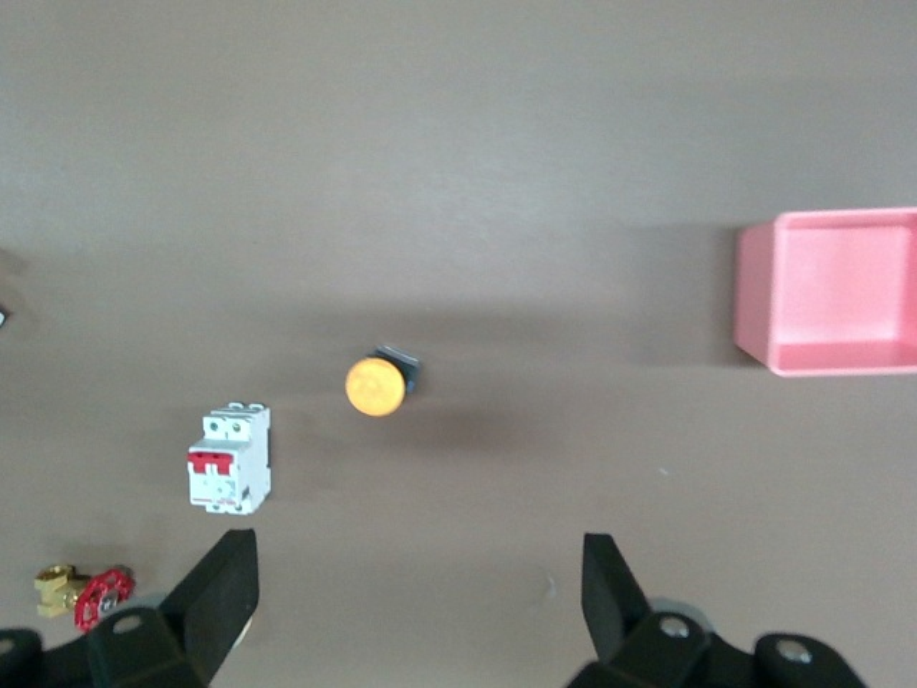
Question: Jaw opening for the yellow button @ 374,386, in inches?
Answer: 1.6 inches

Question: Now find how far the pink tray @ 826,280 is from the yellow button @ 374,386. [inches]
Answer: 14.0 inches

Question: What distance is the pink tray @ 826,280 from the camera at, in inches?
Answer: 16.9 inches

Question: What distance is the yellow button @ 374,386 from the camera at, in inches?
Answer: 14.5 inches

